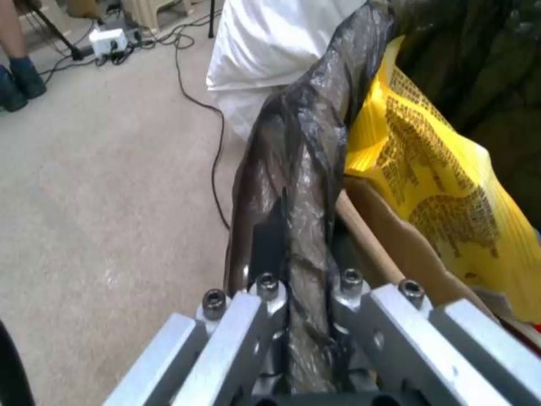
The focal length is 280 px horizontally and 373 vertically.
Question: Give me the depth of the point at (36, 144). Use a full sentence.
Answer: The point at (36, 144) sits 105.0 centimetres from the camera.

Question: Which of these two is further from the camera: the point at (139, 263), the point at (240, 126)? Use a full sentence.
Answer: Of the two, the point at (139, 263) and the point at (240, 126), the farther is the point at (240, 126).

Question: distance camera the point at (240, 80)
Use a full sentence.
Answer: Seen from the camera, the point at (240, 80) lies at a depth of 71.1 centimetres.

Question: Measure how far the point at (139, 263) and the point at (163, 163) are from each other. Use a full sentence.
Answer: The estimated distance from the point at (163, 163) to the point at (139, 263) is 30.2 centimetres.

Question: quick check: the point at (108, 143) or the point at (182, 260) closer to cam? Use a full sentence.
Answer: Of the point at (108, 143) and the point at (182, 260), the camera is closer to the point at (182, 260).

